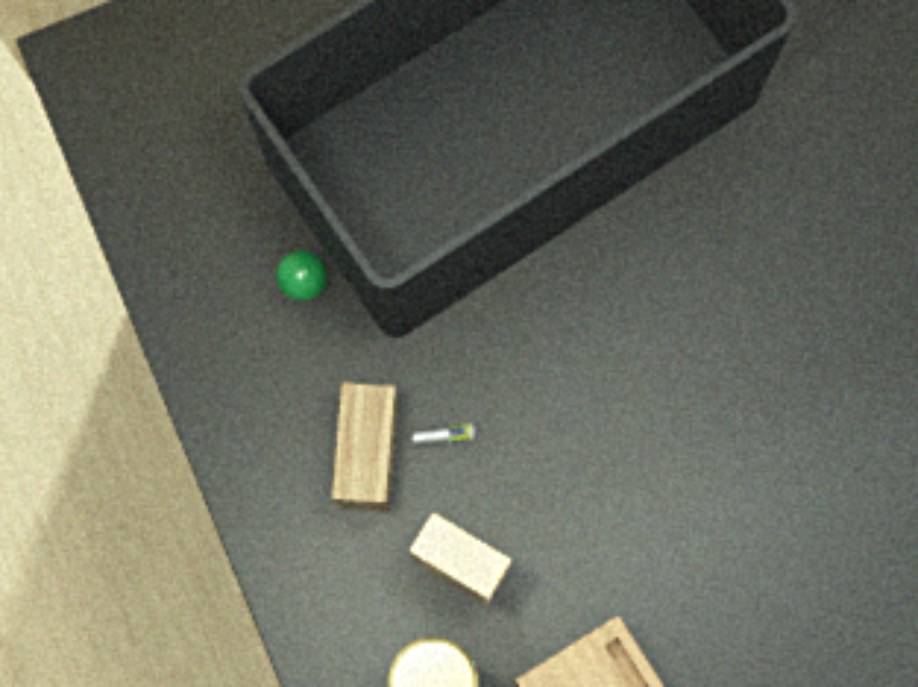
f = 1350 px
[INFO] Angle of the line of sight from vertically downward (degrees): 15°
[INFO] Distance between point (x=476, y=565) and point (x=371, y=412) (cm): 15.4 cm
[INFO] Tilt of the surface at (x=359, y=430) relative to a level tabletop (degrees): 0°
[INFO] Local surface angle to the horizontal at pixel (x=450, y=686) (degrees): 0°
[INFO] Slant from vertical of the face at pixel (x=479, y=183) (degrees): 90°
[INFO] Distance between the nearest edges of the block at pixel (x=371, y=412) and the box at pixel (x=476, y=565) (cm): 4.0 cm
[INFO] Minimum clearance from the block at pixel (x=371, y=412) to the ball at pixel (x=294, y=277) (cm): 8.8 cm
